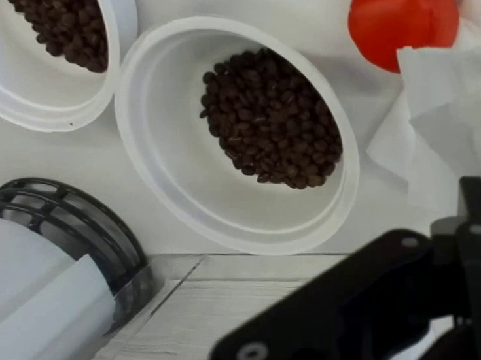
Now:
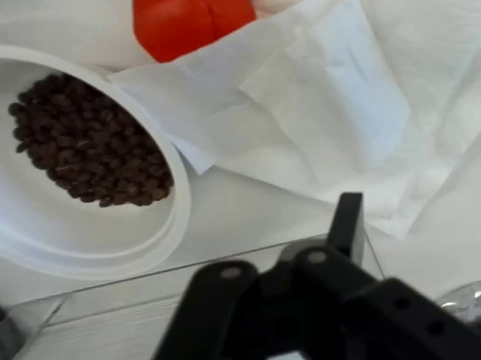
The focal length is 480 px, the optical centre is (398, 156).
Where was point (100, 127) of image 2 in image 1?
[279, 107]
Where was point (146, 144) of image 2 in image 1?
[316, 131]
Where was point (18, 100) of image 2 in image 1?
[213, 70]
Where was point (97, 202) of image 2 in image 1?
[255, 177]
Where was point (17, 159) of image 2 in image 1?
[198, 124]
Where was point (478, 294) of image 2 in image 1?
out of view
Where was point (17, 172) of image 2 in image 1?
[194, 136]
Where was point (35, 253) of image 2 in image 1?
[197, 213]
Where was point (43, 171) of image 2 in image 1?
[216, 138]
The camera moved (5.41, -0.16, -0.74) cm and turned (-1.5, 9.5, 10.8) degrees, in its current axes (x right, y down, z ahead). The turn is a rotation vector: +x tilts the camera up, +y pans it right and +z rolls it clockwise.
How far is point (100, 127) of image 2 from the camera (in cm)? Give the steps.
Same point in image 1: (279, 107)
Lens distortion: small
Without the rotation = (279, 107) rotated by (1.5, -9.5, -10.8) degrees = (181, 123)
Disparity in x = 181 − 100 = 81 px
Pixels from centre = 181 − 398 = -217 px
Depth = (focal length × move right − pixels from centre × move ahead) ÷ disparity = (480 × 5.41 − (-217) × (-0.74)) ÷ 81 = (2596.8 − 160.58) ÷ 81 = 2436.22 ÷ 81 = 30.1 cm
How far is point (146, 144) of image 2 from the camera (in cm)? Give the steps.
Same point in image 1: (316, 131)
Lens distortion: small
Without the rotation = (316, 131) rotated by (1.5, -9.5, -10.8) degrees = (227, 141)
Disparity in x = 227 − 146 = 81 px
Pixels from centre = 227 − 398 = -171 px
Depth = (focal length × move right − pixels from centre × move ahead) ÷ disparity = (480 × 5.41 − (-171) × (-0.74)) ÷ 81 = (2596.8 − 126.54) ÷ 81 = 2470.26 ÷ 81 = 30.5 cm
